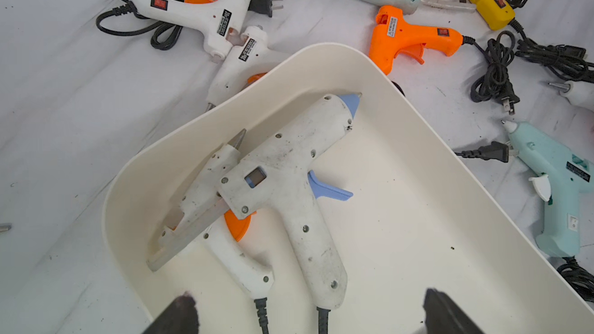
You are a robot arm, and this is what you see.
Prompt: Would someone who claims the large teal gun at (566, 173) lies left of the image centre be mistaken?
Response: yes

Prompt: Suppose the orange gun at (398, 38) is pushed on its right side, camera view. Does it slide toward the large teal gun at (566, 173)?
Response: no

